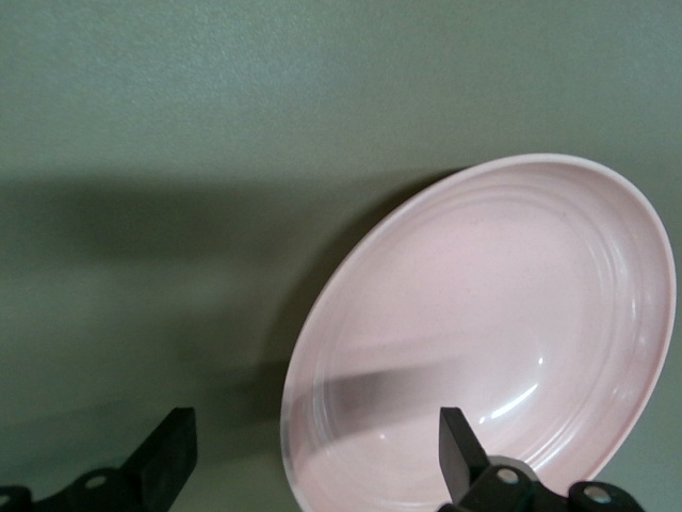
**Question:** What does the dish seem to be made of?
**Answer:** It seems to be made of glossy plastic or glazed ceramic.

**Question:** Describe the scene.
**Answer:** A shiny, pale pink plate sits against a plain grey-green surface. Two black gripper fingers reach in from the bottom edge, one of them in front of the plate. Dark, soft shadows spread over the surface to the left of the plate.

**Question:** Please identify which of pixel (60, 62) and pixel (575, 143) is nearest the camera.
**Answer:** Pixel (60, 62).

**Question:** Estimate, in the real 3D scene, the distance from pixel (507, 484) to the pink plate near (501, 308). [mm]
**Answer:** 105 mm.

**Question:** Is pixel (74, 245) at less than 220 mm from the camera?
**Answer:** Yes.

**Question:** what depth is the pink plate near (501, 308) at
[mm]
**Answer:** 194 mm.

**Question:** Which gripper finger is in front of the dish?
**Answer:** The right gripper finger is in front of the dish, while the left one is off to its side.

